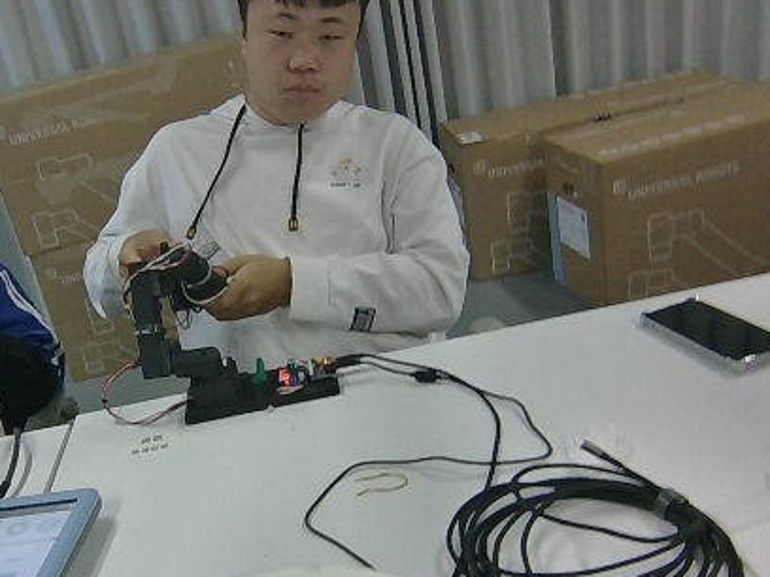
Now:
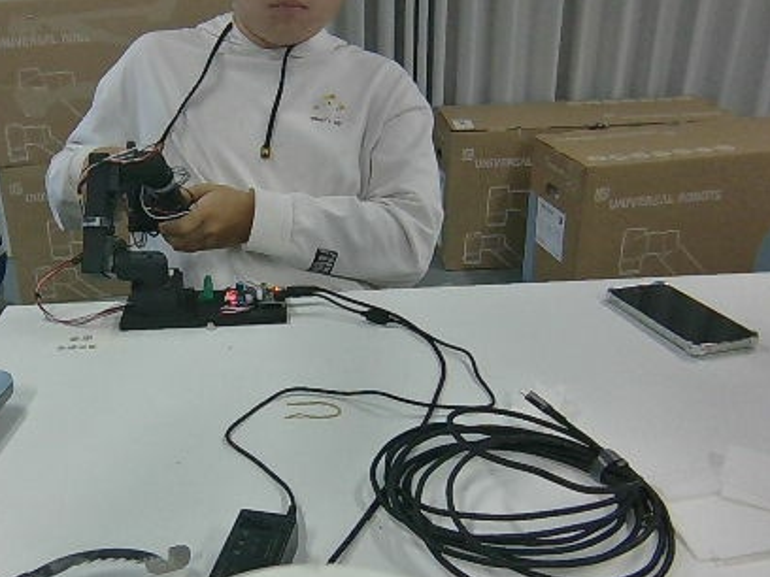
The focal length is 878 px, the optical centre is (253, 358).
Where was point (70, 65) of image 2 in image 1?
[84, 146]
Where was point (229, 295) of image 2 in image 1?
[282, 375]
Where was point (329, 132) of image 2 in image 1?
[350, 195]
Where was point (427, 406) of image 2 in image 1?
[489, 464]
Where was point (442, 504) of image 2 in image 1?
[519, 566]
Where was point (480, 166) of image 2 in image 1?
[494, 175]
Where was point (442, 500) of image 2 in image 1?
[519, 562]
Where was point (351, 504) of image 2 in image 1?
[434, 576]
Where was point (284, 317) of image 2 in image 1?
[337, 389]
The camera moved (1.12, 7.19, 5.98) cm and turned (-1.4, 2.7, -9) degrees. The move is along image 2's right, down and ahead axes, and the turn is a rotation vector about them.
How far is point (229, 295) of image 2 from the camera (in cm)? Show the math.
In image 1: (282, 375)
Lens distortion: small
Without the rotation = (282, 375) rotated by (1.4, -2.7, 9) degrees = (239, 355)
Parallax in y = 355 - 295 = 60 px
Pixels from centre = 355 - 358 = -3 px
Depth = (focal length * move down - pixels from centre * move ahead) / parallax = (878 * 7.19 - (-3) * 5.98) / 60 = (6312.82 - (-17.94)) / 60 = 6330.76 / 60 = 105.5 cm
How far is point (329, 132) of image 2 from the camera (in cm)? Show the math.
In image 1: (350, 195)
Lens distortion: small
Without the rotation = (350, 195) rotated by (1.4, -2.7, 9) degrees = (335, 188)
Parallax in y = 188 - 132 = 56 px
Pixels from centre = 188 - 358 = -170 px
Depth = (focal length * move down - pixels from centre * move ahead) / parallax = (878 * 7.19 - (-170) * 5.98) / 56 = (6312.82 - (-1016.6)) / 56 = 7329.42 / 56 = 130.9 cm
